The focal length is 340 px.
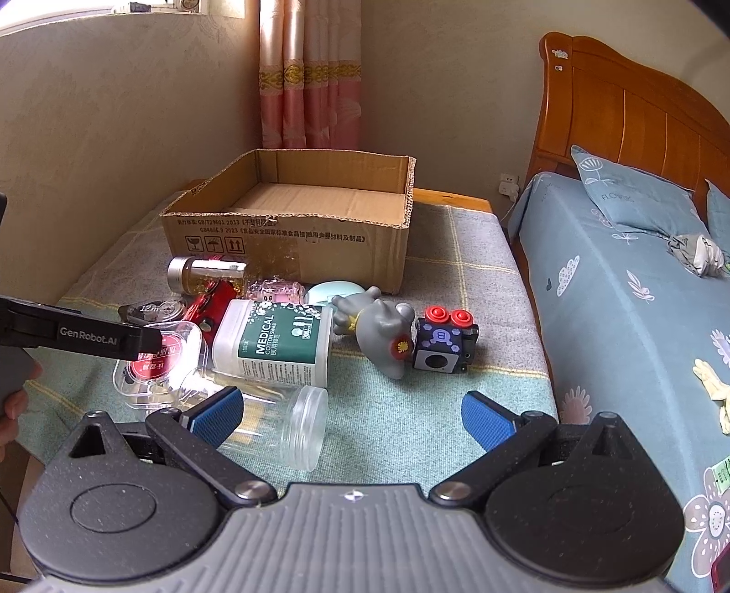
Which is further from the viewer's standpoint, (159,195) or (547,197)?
(547,197)

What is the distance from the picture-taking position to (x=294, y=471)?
20.3 centimetres

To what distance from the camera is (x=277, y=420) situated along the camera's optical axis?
23.1 cm

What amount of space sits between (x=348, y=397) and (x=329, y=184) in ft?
1.22

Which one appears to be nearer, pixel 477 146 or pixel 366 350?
pixel 366 350

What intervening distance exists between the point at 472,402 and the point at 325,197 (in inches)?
16.46

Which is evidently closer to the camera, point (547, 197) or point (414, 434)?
point (414, 434)

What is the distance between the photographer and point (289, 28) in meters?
0.56

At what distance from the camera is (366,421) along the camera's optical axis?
0.767 feet

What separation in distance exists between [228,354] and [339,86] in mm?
1038

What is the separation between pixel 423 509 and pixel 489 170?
1551mm

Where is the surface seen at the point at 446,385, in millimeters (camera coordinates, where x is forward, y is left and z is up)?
(257, -72, -57)

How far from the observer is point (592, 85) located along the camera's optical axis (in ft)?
2.77

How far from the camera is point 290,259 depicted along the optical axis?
0.32 metres

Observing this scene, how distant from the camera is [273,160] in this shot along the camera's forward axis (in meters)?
0.49

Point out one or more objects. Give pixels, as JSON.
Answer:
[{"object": "clear jar", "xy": [283, 424]}]

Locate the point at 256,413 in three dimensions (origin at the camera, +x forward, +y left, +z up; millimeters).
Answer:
(235, 73, -74)

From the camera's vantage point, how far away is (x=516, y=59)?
3.174 ft
